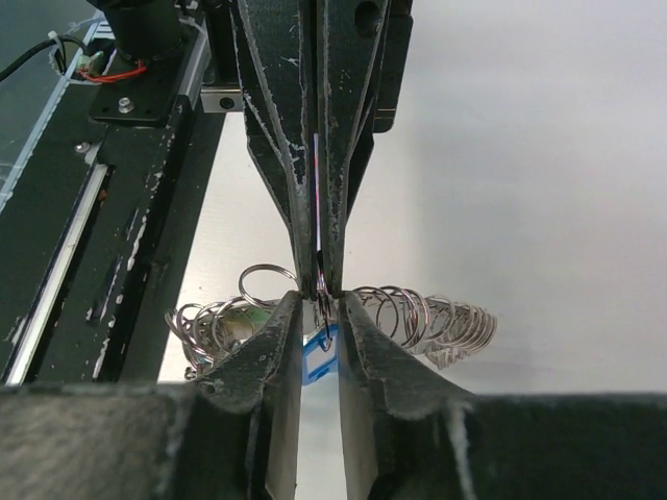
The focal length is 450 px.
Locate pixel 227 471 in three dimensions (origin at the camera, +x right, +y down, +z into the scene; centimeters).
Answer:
(-1.1, 2.3, 4.7)

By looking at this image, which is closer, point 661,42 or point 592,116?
point 592,116

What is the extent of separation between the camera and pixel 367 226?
0.353 m

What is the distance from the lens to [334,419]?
284 millimetres

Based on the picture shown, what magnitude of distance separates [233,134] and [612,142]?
13.21 inches

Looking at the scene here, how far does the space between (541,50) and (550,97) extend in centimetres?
6.7

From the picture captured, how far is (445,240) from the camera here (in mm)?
347

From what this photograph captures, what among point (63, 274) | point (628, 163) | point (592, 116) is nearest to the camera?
point (63, 274)

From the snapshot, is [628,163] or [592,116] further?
[592,116]

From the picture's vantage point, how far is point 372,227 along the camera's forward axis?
0.353m

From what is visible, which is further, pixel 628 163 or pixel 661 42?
pixel 661 42

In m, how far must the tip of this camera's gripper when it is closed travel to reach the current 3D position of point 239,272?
0.196

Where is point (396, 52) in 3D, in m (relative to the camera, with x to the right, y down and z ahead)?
(0.023, -0.071, 0.162)

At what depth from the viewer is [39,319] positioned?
12.24 inches

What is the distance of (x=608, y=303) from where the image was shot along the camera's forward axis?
0.323m

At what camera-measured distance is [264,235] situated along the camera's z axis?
34.8 centimetres

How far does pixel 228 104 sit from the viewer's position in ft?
0.599

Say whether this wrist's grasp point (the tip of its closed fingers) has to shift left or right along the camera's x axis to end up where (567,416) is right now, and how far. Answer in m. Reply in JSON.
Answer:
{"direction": "right", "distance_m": 0.021}

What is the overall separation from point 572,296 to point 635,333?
0.046m

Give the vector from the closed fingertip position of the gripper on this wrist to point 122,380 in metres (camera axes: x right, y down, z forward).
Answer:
(-0.142, 0.073, 0.157)

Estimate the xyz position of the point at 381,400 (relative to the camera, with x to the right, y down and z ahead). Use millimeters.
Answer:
(7, 22, 66)

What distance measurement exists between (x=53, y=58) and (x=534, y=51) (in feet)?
1.585

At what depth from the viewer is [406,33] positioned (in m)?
0.158

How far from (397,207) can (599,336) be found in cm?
17.1

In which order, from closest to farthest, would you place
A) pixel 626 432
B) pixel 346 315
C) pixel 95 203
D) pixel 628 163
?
pixel 626 432 < pixel 346 315 < pixel 95 203 < pixel 628 163

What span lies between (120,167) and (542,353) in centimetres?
36.1

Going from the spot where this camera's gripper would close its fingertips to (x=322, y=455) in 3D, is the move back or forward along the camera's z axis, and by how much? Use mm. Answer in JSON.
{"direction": "forward", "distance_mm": 124}
